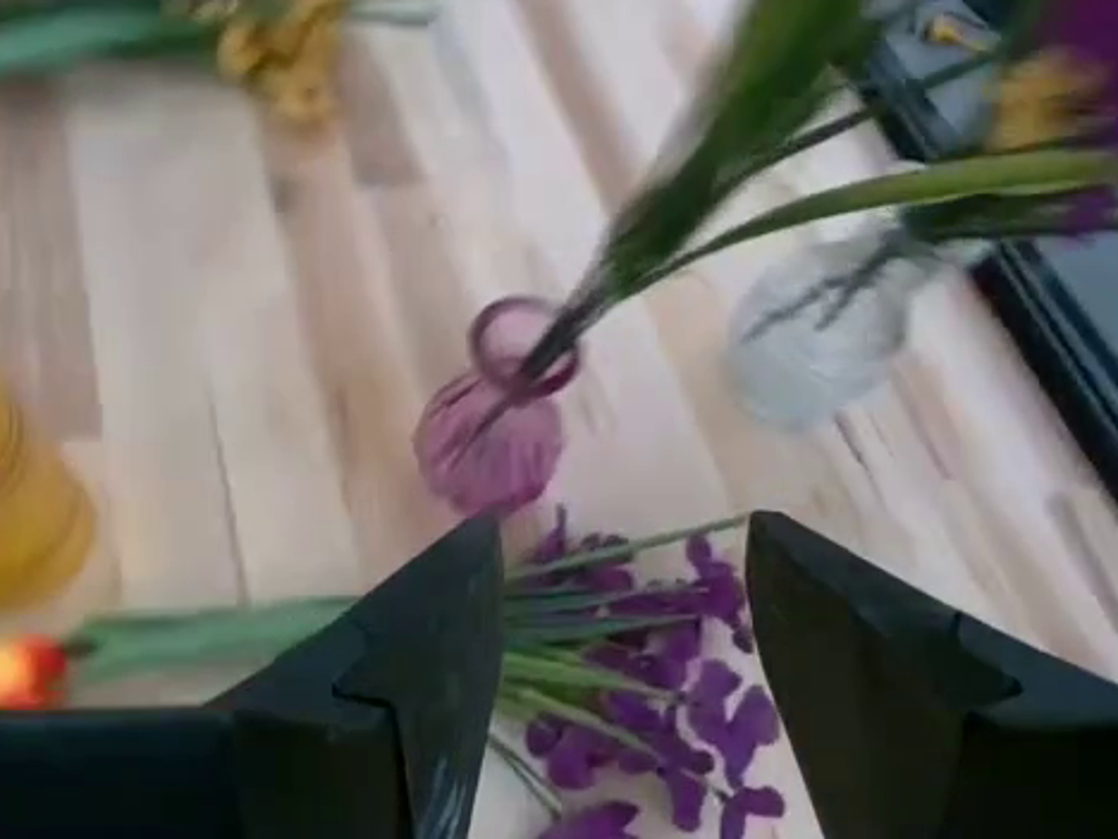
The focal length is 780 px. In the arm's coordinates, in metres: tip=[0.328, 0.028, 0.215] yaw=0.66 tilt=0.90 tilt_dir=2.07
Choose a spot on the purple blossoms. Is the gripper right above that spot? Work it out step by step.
Purple blossoms: pixel (662, 699)
Going straight down, the gripper lands at: (459, 751)
Gap right in the picture ~ 0.080 m
Gap up in the picture ~ 0.021 m
Picture right, in the arm's axes = (cos(yaw), sin(yaw)) = (cos(0.66), sin(0.66)) = (0.790, 0.613)
Picture up, in the arm's axes = (-sin(yaw), cos(yaw)) = (-0.613, 0.790)
Move = gap right * picture right + gap up * picture up = 0.080 * (0.790, 0.613) + 0.021 * (-0.613, 0.790) = (0.050, 0.066) m
Target = tip + move = (0.328, 0.028) + (0.050, 0.066) = (0.378, 0.094) m
Distance to move = sqrt(0.050**2 + 0.066**2) = 0.083 m
Lined up (within 0.02 m)? 0.083 >= 0.02, so no
